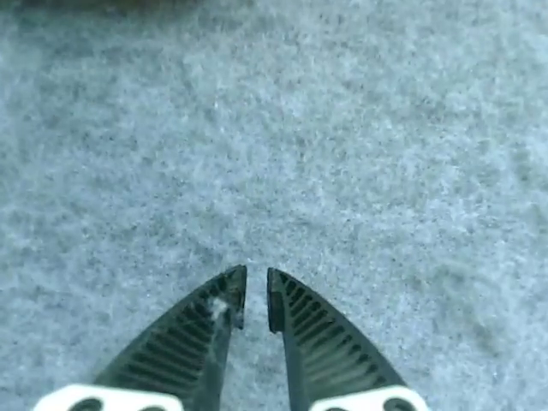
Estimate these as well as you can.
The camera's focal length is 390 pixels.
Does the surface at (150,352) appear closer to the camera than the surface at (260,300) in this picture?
yes
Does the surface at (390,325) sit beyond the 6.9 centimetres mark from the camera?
yes
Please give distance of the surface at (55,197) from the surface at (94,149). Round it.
approximately 2 centimetres
